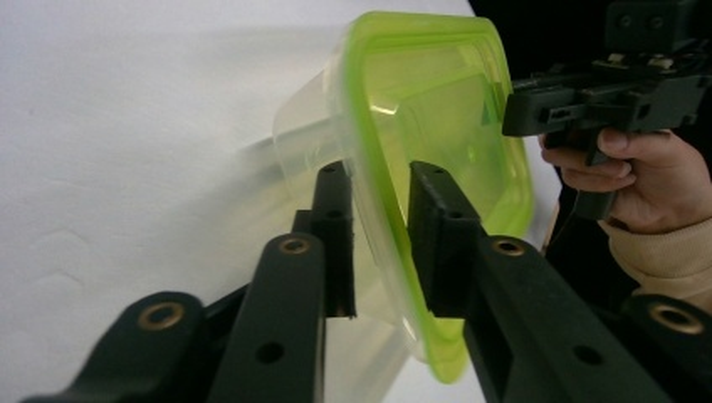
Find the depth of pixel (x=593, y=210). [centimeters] 26.8
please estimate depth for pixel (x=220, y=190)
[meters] 0.127
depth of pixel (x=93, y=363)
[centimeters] 4.9
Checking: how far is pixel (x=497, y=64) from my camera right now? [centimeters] 20.0
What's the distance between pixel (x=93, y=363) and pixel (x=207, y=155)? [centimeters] 9.0
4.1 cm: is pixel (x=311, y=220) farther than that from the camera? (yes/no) Yes
